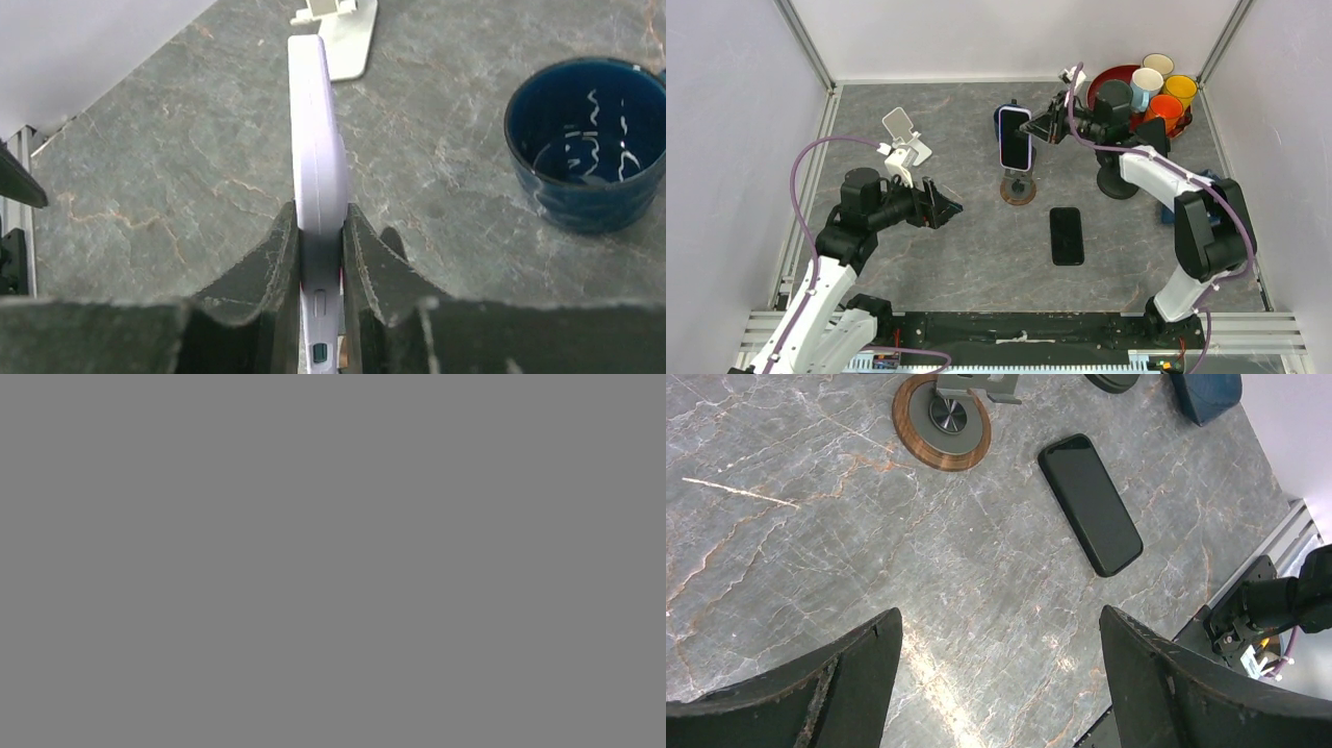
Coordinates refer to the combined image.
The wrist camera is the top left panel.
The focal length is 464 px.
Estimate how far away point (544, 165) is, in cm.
33.4
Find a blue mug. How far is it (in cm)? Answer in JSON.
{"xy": [592, 143], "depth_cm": 32.0}
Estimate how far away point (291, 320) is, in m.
0.091
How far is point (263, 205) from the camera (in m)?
0.440
